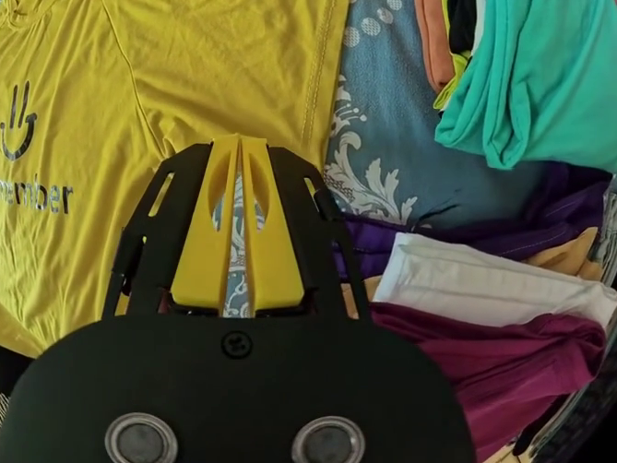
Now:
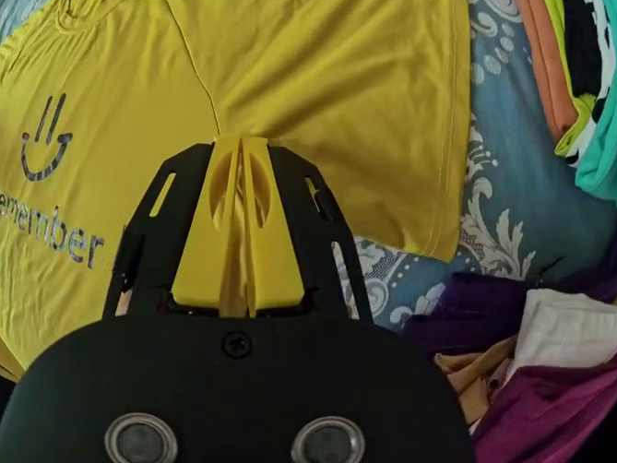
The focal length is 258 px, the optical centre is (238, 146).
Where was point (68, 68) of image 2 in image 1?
[26, 62]
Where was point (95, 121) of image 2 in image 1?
[53, 105]
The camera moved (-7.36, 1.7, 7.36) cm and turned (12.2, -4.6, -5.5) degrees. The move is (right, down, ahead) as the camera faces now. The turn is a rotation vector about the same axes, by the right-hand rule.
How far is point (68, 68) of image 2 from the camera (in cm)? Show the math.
Same point in image 1: (26, 62)
Lens distortion: too large to triangulate
Depth by eye ≈ 34.2 cm
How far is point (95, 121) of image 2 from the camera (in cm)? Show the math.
Same point in image 1: (53, 105)
Lens distortion: too large to triangulate
Depth by eye ≈ 28.6 cm
